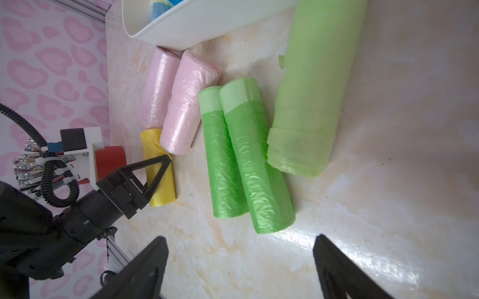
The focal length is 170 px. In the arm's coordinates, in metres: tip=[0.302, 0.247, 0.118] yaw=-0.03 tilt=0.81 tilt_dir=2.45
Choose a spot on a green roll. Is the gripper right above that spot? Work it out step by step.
Green roll: at (272, 210)
Spot straight below the gripper: (302, 202)
Offset right in the image: about -0.015 m
Offset up in the image: about -0.001 m
Image right, in the arm's axes = (cos(yaw), sin(yaw)) = (cos(-0.03), sin(-0.03)) = (1.000, -0.030)
Image up, in the arm's axes = (-sin(yaw), cos(yaw)) = (0.030, 1.000)
Move = offset right * image right + offset up * image up = -0.015 * (1.000, -0.030) + (-0.001) * (0.030, 1.000) = (-0.015, -0.001) m
Goal = tip + move = (0.302, 0.247) + (-0.015, -0.001) = (0.287, 0.246) m
Distance to move = sqrt((-0.015)^2 + (-0.001)^2) = 0.015 m
Lined up (within 0.02 m)? 0.015 < 0.02, so yes
